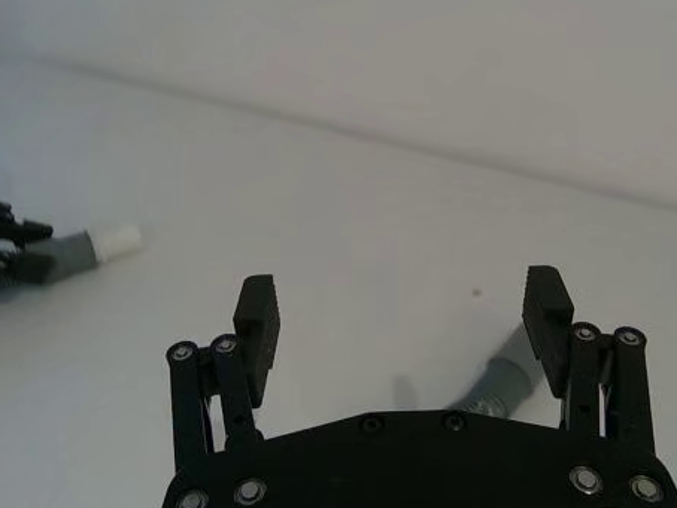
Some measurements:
what depth is the spot at (336, 213) at
Options: 42 cm | 19 cm
42 cm
what depth is the spot at (42, 483) at
Options: 41 cm | 62 cm | 27 cm
27 cm
what depth is the spot at (463, 236) at
Options: 11 cm | 5 cm | 41 cm | 21 cm
41 cm
what depth is the spot at (606, 172) at
Options: 4 cm | 9 cm | 20 cm | 44 cm
44 cm
what depth is the spot at (635, 182) at
Options: 213 cm | 44 cm | 74 cm | 126 cm
44 cm
what depth is the spot at (674, 273) at
Options: 38 cm | 23 cm
38 cm
